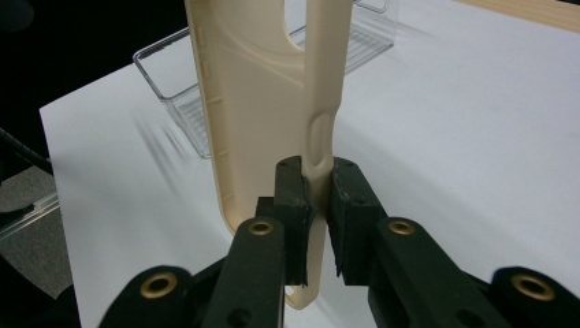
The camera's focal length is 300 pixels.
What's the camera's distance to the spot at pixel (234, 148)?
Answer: 18.9 centimetres
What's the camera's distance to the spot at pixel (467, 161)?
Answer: 22.5 centimetres
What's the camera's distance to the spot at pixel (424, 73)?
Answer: 29.7 centimetres
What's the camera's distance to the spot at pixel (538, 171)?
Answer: 21.0 centimetres
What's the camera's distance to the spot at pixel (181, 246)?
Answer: 22.5 centimetres
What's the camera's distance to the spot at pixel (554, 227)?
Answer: 18.5 centimetres
